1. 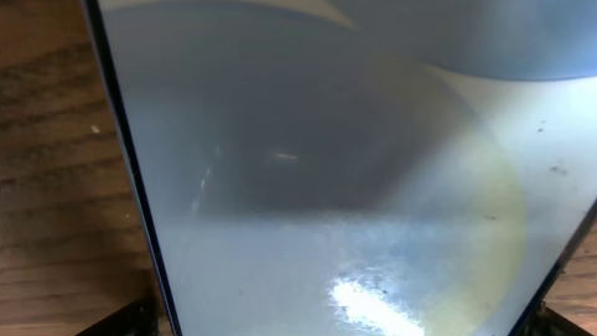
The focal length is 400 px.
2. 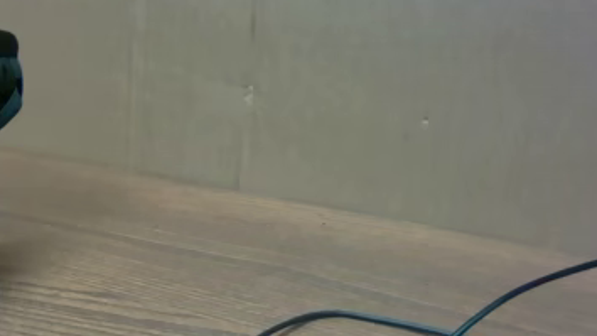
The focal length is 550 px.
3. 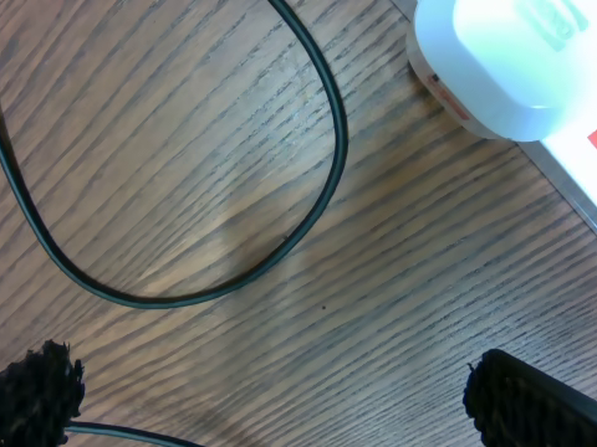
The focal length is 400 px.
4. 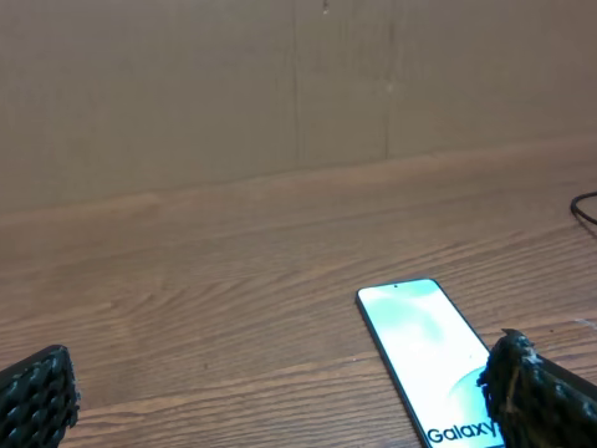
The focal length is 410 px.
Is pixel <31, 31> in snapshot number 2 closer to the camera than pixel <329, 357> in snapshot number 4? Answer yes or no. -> No.
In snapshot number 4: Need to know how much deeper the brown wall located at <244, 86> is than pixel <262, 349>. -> Approximately 232 mm.
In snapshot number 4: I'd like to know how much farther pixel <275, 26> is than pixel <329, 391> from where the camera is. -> Approximately 245 mm.
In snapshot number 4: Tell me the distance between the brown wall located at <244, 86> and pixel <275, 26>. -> Approximately 86 mm.
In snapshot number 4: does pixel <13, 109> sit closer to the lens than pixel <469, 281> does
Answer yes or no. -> No.
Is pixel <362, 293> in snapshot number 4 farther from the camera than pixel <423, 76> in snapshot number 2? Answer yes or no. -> No.
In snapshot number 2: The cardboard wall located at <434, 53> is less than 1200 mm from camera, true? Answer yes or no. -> Yes.
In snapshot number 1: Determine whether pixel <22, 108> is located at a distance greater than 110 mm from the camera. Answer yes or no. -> No.
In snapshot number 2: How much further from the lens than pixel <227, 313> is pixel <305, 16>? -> Approximately 150 mm.
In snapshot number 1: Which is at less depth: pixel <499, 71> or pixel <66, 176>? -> Pixel <499, 71>.
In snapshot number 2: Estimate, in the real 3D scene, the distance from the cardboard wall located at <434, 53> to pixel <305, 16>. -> Approximately 130 mm.
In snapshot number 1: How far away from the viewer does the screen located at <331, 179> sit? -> Approximately 63 mm.
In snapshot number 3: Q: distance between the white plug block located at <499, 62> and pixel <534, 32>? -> Approximately 9 mm.
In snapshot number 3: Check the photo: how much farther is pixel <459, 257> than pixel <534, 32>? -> Approximately 73 mm.
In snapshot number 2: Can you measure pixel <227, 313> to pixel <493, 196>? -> Approximately 318 mm.
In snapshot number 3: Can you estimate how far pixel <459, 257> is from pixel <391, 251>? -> Approximately 27 mm.
